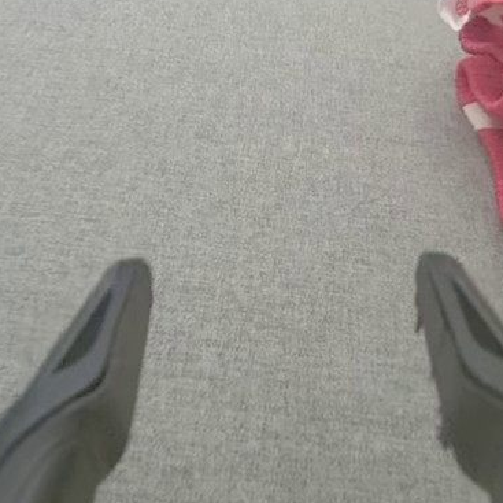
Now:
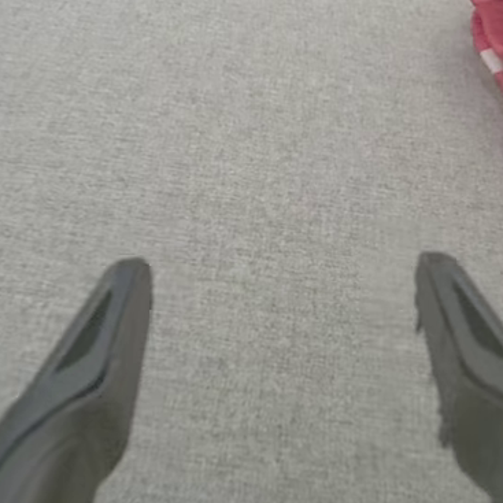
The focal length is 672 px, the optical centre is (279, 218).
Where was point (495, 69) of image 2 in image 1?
[479, 125]
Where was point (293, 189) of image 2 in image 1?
[266, 269]
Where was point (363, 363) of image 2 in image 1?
[338, 466]
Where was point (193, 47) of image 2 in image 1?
[165, 112]
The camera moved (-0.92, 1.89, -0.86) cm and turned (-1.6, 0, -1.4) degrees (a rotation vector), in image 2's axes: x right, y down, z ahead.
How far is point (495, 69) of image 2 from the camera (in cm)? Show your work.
Match in image 1: (479, 125)
Lens distortion: small
Corrected for the turn = (479, 125) rotated by (1.6, 0, 1.4) degrees = (482, 111)
Shift in y = 111 − 69 = 42 px
Pixels from centre = 111 − 218 = -107 px
Depth = (focal length × move down − pixels from centre × move ahead) / shift = (672 × 1.89 − (-107) × (-0.86)) / 42 = (1270.08 − 92.02) / 42 = 1178.06 / 42 = 28.0 cm
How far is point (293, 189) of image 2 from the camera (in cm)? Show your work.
Match in image 1: (266, 269)
Lens distortion: small
Corrected for the turn = (266, 269) rotated by (1.6, 0, 1.4) degrees = (265, 250)
Shift in y = 250 − 189 = 61 px
Pixels from centre = 250 − 218 = 32 px
Depth = (focal length × move down − pixels from centre × move ahead) / shift = (672 × 1.89 − 32 × (-0.86)) / 61 = (1270.08 − (-27.52)) / 61 = 1297.6 / 61 = 21.3 cm
